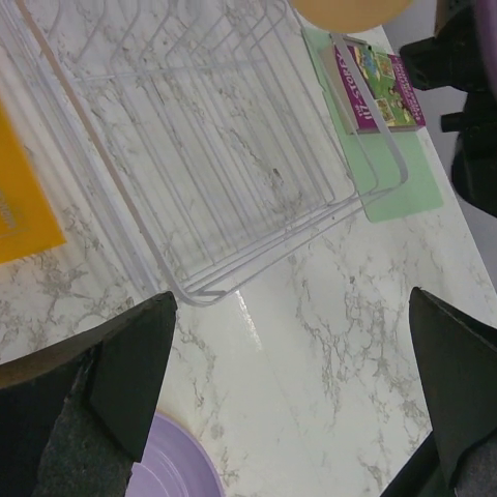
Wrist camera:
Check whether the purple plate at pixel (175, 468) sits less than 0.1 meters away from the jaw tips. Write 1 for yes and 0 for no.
0

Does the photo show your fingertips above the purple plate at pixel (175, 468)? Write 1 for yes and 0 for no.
1.

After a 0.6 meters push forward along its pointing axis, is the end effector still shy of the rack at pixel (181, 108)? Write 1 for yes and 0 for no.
0

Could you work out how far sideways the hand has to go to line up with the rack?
Looks like 0.117 meters to the left.

